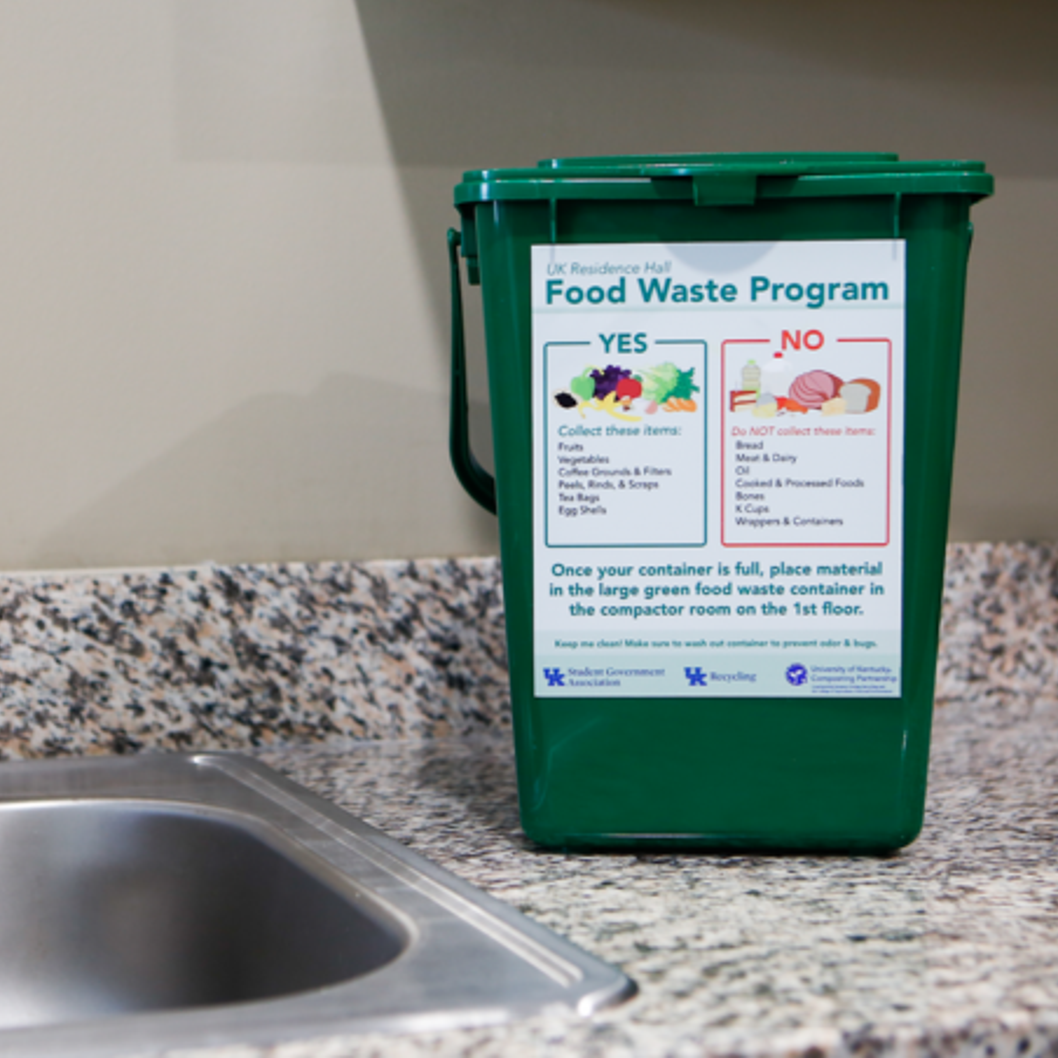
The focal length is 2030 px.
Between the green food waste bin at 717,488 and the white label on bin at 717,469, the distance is 0.8 centimetres.
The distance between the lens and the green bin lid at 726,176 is 82.4 centimetres.
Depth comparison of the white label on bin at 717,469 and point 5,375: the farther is point 5,375.
